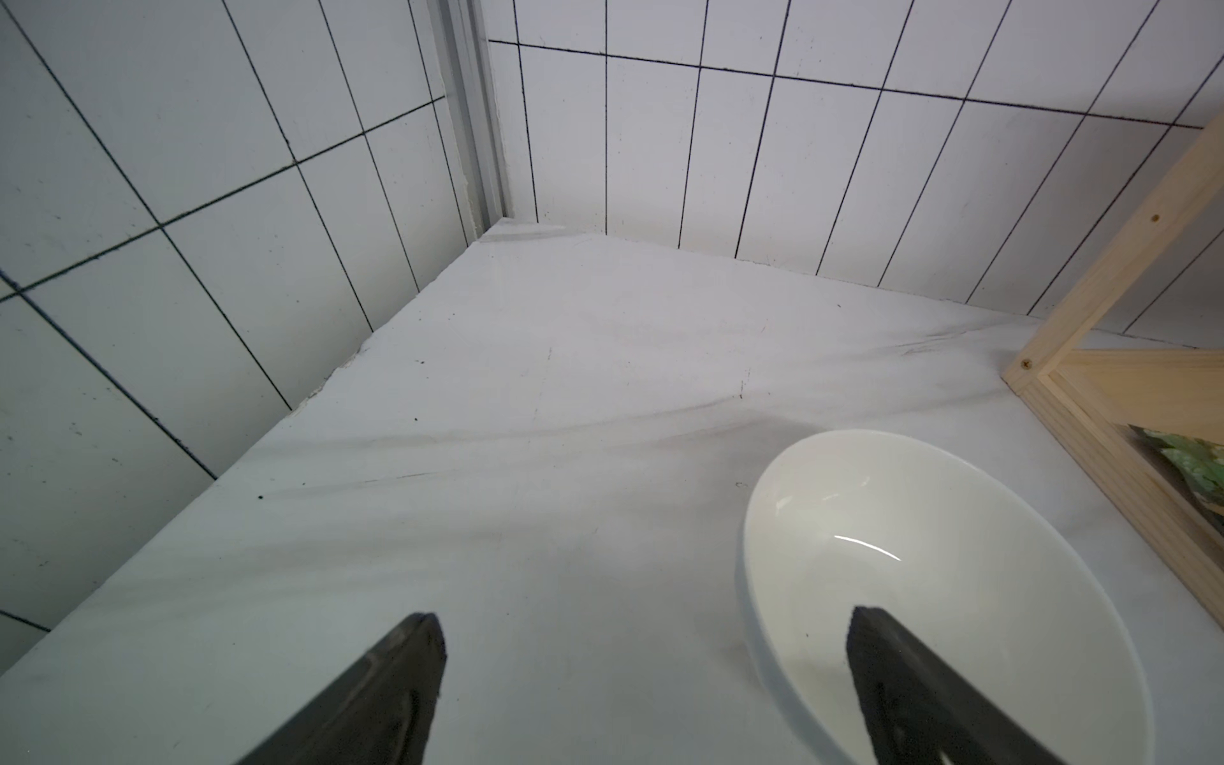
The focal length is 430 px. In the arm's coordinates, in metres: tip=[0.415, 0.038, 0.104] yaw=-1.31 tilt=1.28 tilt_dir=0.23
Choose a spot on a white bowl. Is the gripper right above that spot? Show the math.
White bowl: pixel (928, 563)
Spot straight below the gripper: (615, 720)
Offset right in the picture: about 0.124 m
Offset up in the picture: about 0.043 m
Picture right, in the arm's axes = (cos(yaw), sin(yaw)) = (cos(-1.31), sin(-1.31)) = (0.258, -0.966)
Picture up, in the arm's axes = (-sin(yaw), cos(yaw)) = (0.966, 0.258)
Move = offset right * picture right + offset up * picture up = 0.124 * (0.258, -0.966) + 0.043 * (0.966, 0.258) = (0.074, -0.109) m
Target = tip + move = (0.415, 0.038) + (0.074, -0.109) = (0.489, -0.071) m
Length of the move = sqrt(0.074^2 + (-0.109)^2) = 0.132 m
Lined up (within 0.02 m)? 0.132 >= 0.02, so no
